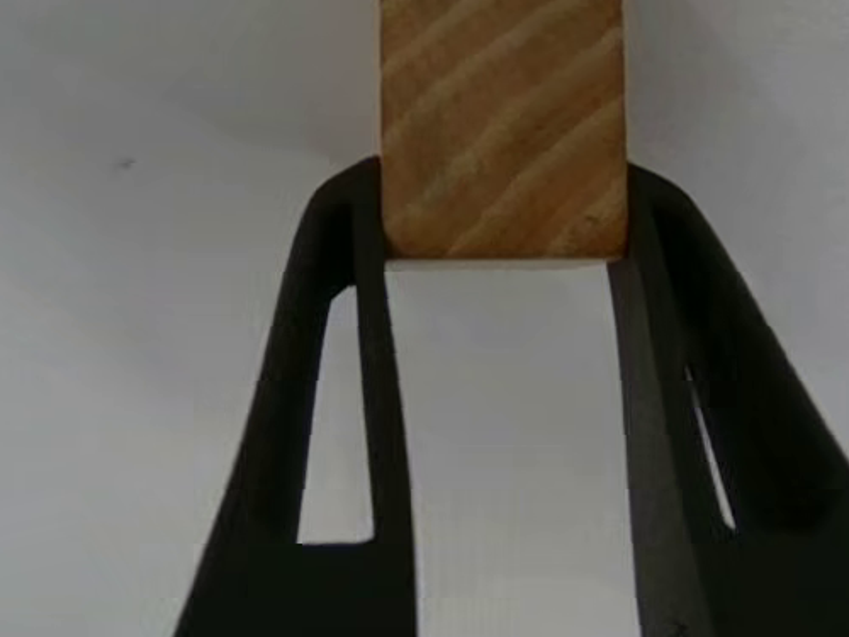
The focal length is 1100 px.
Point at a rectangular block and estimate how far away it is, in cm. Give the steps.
Pixel: (505, 143)
Edges: (381, 91), (624, 91)
Size in pixels = 624 - 381 = 243 px
True size ~ 2.3 cm
Depth = focal length * true size / size in pixels = 1100 * 2.3 / 243 = 10.4 cm
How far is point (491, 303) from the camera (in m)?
0.15
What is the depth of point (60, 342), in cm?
15.5
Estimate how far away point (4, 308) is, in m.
0.15
